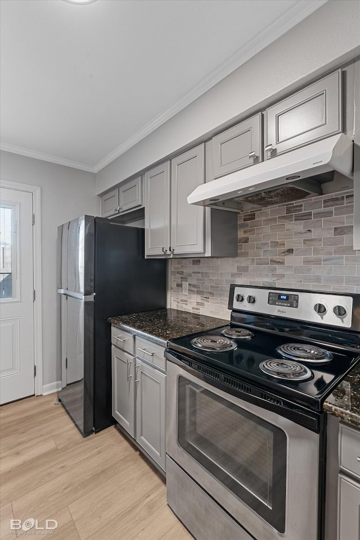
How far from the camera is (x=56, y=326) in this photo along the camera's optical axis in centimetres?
292

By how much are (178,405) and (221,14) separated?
1.92 m

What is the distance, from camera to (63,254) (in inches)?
100

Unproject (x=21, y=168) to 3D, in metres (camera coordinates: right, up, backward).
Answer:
(-1.59, 1.02, -2.69)

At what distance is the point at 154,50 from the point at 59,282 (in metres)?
2.19

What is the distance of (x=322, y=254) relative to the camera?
152cm

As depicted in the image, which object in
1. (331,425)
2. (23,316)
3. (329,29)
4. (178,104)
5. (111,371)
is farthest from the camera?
(23,316)

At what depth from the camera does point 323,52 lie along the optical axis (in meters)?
1.15

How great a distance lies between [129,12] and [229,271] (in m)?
1.56

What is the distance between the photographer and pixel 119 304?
89.0 inches

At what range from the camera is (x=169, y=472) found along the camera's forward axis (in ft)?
4.92

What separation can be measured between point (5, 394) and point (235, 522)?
2.46 meters

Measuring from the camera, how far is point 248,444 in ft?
3.58

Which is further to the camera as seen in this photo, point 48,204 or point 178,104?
point 48,204

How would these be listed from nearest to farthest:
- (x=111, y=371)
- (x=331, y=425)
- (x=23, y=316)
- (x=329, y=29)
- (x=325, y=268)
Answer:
(x=331, y=425)
(x=329, y=29)
(x=325, y=268)
(x=111, y=371)
(x=23, y=316)

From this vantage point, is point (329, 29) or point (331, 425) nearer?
point (331, 425)

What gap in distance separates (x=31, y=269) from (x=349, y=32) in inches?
115

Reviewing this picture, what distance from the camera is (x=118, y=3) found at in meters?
1.18

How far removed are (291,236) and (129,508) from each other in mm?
1852

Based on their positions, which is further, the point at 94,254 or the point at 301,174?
the point at 94,254

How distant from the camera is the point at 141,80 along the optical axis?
166 cm

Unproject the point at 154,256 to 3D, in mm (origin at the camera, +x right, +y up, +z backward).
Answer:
(-218, 115, -2291)

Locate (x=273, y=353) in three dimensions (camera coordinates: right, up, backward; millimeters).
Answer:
(464, -412, -1329)
